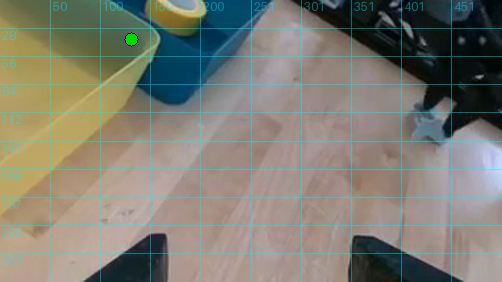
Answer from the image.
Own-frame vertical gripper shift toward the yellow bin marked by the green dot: up
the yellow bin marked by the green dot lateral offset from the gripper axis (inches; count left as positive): 3
